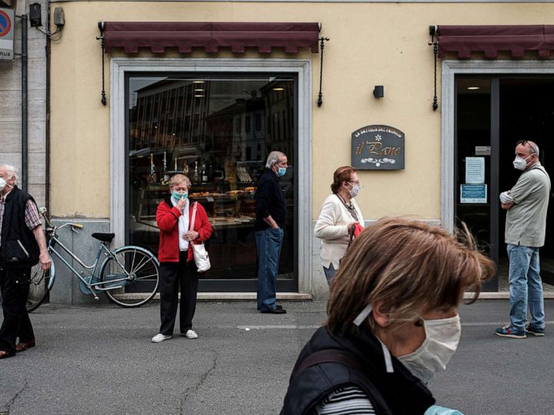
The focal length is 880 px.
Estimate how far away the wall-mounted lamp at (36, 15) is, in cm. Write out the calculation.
Edge pixels: (35, 2), (36, 28)
Actual span ~ 34.3 cm
Apparent span = sqrt((36 - 35)**2 + (28 - 2)**2) = 26 px
Depth = focal length * actual span / apparent span = 880 * 34.3 / 26 = 1160.9 cm
